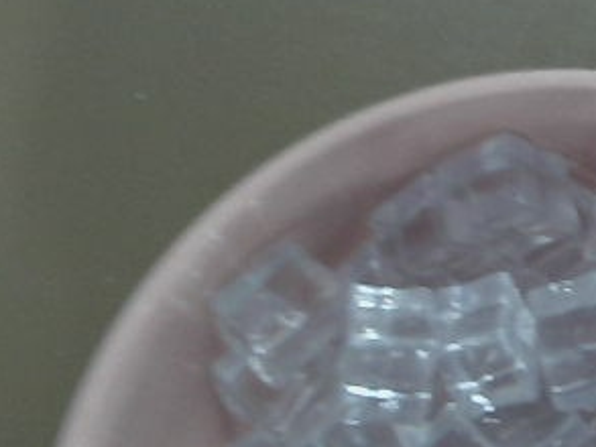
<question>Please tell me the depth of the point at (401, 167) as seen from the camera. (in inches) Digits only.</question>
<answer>7.9</answer>
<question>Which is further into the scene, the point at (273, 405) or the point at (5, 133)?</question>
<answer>point at (5, 133)</answer>
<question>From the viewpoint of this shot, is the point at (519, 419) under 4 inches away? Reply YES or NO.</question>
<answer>NO</answer>
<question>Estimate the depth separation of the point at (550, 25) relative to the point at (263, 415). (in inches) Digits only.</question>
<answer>2.0</answer>
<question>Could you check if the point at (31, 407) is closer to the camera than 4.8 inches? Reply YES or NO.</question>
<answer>NO</answer>
